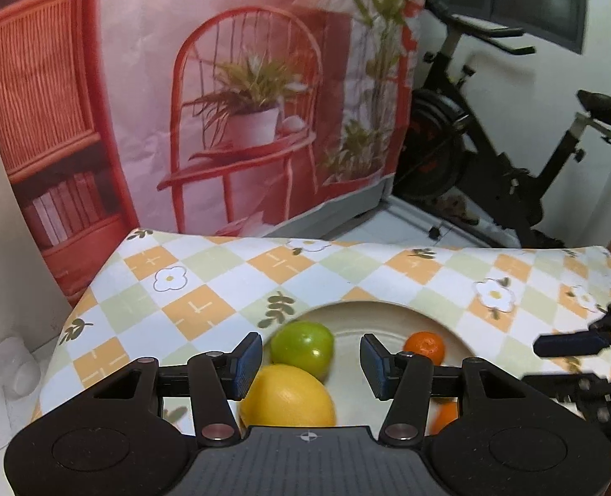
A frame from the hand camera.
<question>Report the point-to-point distance between the spot at pixel column 73, row 243 and the exercise bike near column 503, row 164. In cm, please. No need to be exact.</question>
<answer>123cm</answer>
<question>Let me know the depth of the exercise bike near column 503, row 164. In cm, please. No need to be exact.</question>
<answer>90cm</answer>
<question>Tell me which of the spot at pixel column 342, row 39 and the green fruit near column 303, row 348 sits nearer to the lens.</question>
<answer>the green fruit near column 303, row 348</answer>
<question>From the camera, how far is the spot at pixel column 413, row 49? In cm, please. No need to be exact.</question>
<answer>94cm</answer>
<question>Looking at this photo, is the spot at pixel column 416, row 132 or the spot at pixel column 308, row 195 farther from where the picture was taken?</question>
<answer>the spot at pixel column 416, row 132</answer>
<question>please estimate depth for the spot at pixel column 371, row 205
In cm, please. No need to be exact.</question>
<answer>130cm</answer>
<question>How long would a straight line from the green fruit near column 303, row 348 to the spot at pixel column 296, row 208 be? In cm, please. No need to be exact.</question>
<answer>75cm</answer>
